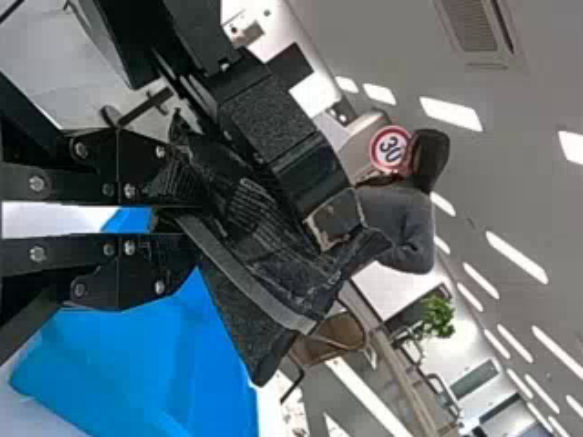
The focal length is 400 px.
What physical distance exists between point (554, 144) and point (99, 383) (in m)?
3.414

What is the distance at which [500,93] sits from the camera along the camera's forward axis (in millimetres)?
3091

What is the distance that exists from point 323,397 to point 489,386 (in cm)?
489.6

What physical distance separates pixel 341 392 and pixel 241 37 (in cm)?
526.6

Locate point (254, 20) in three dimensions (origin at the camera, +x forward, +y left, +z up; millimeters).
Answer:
(6171, 564, 3066)

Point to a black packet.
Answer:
(235,332)

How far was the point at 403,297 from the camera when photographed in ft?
23.757

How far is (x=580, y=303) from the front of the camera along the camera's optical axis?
3.851 metres

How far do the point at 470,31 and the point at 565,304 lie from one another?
10.514 feet

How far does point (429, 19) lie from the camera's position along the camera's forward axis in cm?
337.4

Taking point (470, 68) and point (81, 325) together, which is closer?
point (81, 325)

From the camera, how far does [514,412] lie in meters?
6.415

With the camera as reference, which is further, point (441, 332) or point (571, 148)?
point (441, 332)

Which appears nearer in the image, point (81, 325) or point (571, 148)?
point (81, 325)

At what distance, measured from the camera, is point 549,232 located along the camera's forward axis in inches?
142.51

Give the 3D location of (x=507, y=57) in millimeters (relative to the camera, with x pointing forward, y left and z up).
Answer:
(2730, -1579, 1185)

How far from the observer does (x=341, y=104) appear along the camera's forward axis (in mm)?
6830

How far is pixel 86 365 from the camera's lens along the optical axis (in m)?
0.284
